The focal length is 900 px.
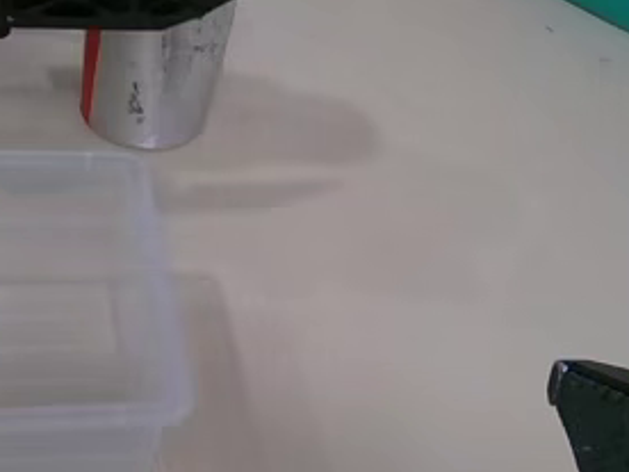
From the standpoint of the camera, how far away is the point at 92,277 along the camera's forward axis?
29.6 cm

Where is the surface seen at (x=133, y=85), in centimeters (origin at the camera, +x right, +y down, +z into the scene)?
(-6.8, -5.6, 33.7)

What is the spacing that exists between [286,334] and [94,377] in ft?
0.219

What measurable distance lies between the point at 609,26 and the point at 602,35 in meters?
0.013

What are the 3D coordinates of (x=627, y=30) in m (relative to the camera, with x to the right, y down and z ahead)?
(0.170, -0.112, 0.537)

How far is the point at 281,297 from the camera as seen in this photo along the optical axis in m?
0.312

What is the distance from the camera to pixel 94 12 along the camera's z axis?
27.2 centimetres

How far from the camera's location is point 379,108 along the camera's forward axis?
0.419 meters

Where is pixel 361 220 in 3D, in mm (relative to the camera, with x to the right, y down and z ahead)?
(17, -6, 355)

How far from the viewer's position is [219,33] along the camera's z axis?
13.41 inches

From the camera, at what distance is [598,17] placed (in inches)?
21.38

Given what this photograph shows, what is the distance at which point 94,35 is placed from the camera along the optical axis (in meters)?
0.328

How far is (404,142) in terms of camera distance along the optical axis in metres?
0.403

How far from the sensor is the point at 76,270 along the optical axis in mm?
296
